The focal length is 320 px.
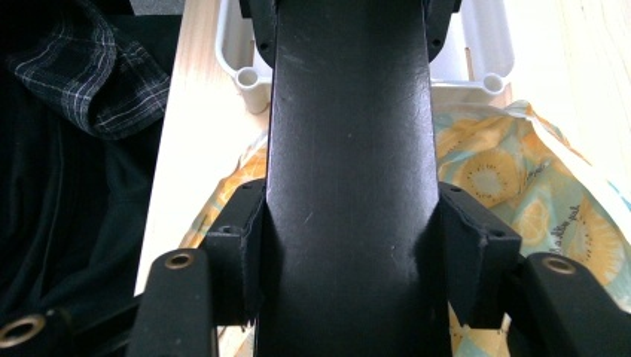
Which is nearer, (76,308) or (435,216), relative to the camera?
(435,216)

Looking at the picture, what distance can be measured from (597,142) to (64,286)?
0.422 metres

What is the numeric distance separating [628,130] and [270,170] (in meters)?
0.308

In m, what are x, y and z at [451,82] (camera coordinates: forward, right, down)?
(0.213, 0.090, -0.063)

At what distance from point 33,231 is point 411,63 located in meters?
0.283

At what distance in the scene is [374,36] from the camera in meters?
0.101

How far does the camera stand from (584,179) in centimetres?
13.4

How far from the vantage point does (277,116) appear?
9.4 centimetres

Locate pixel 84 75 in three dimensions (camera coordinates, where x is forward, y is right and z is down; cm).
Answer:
(25.5, -18.3, -8.2)

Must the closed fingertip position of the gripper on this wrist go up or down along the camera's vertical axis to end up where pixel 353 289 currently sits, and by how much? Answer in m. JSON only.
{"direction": "down", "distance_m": 0.021}

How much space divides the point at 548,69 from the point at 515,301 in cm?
27.8

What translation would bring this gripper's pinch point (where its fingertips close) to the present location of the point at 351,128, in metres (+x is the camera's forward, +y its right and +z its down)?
(-0.020, 0.002, -0.021)

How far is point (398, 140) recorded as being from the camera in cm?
9.1

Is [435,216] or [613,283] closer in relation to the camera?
[435,216]

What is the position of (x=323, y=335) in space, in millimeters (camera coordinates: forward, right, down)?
(78, 2, 38)

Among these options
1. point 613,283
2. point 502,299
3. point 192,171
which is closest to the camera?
point 502,299

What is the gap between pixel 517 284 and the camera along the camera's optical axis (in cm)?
6.6

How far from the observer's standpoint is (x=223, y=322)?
7.4 cm

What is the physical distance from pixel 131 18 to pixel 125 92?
9.2 centimetres

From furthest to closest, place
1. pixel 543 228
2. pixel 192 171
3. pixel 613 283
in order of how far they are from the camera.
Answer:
pixel 192 171
pixel 543 228
pixel 613 283

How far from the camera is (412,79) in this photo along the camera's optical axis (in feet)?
0.316

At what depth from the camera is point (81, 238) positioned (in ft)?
0.844

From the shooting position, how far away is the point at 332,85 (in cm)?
9.6

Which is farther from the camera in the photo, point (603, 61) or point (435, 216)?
point (603, 61)

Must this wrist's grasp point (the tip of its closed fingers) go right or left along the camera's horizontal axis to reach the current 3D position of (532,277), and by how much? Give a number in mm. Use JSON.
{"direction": "right", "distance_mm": 33}

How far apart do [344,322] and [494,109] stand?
14.5cm

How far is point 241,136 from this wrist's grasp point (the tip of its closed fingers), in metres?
0.143
